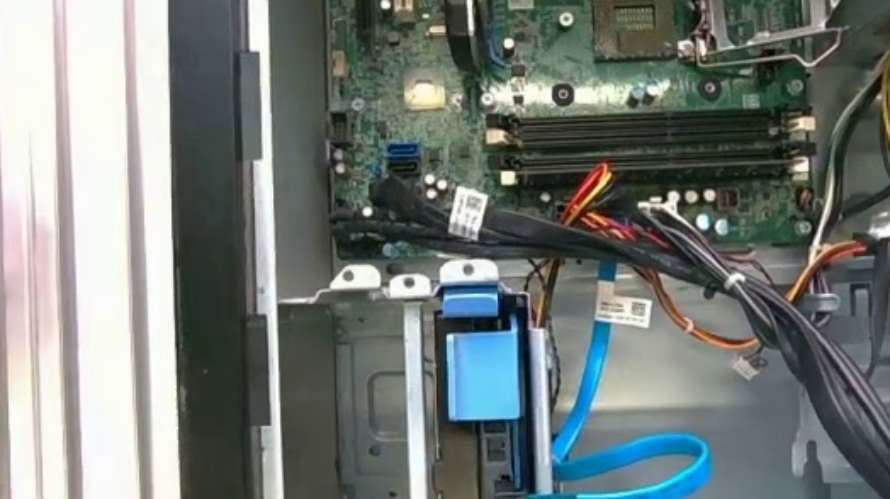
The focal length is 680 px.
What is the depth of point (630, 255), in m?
0.281
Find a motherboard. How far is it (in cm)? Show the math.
Location: (525, 11)
Endpoints: (330, 52), (797, 52)
Size in pixels = 797 − 330 = 467 px
Real size ≈ 23.6 cm
Distance from the camera = focal length × real size / size in pixels = 680 × 23.6 / 467 = 34.4 cm
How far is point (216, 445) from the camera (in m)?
0.187
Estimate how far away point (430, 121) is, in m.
0.348
